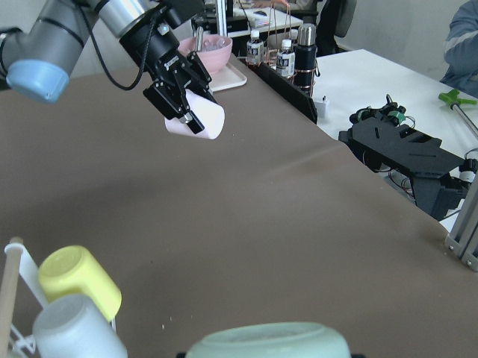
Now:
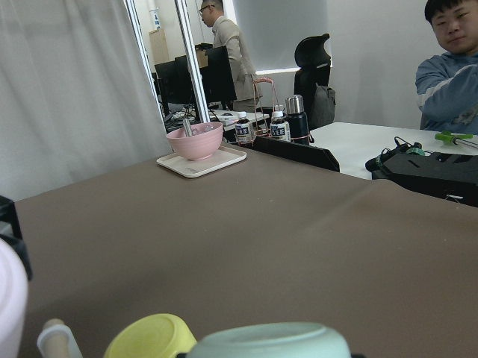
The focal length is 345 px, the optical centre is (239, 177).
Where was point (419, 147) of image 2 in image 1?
[402, 111]
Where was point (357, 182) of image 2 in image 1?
[321, 139]
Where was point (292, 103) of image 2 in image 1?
[304, 34]
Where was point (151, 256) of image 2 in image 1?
[129, 171]
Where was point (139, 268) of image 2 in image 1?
[118, 179]
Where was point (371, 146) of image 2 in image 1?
[376, 90]
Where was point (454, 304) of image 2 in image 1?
[317, 267]
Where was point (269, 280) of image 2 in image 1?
[205, 214]
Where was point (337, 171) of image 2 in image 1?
[313, 121]
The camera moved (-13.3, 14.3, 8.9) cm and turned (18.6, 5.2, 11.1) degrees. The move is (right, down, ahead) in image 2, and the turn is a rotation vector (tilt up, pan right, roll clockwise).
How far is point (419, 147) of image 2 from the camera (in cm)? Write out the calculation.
Same point in image 1: (402, 111)
Lens distortion: small
Without the rotation = (402, 111) rotated by (-18.6, -5.2, -11.1) degrees = (358, 198)
Disparity in x = 358 - 419 = -61 px
Pixels from centre = 358 - 239 = 119 px
Depth = (focal length * move right - pixels from centre * move ahead) / disparity = (345 * (-13.3) - 119 * 8.9) / (-61) = (-4588.5 - 1059.1) / (-61) = -5647.6 / (-61) = 92.6 cm
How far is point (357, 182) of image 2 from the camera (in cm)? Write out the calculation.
Same point in image 1: (321, 139)
Lens distortion: small
Without the rotation = (321, 139) rotated by (-18.6, -5.2, -11.1) degrees = (291, 239)
Disparity in x = 291 - 357 = -66 px
Pixels from centre = 291 - 239 = 52 px
Depth = (focal length * move right - pixels from centre * move ahead) / disparity = (345 * (-13.3) - 52 * 8.9) / (-66) = (-4588.5 - 462.8) / (-66) = -5051.3 / (-66) = 76.5 cm
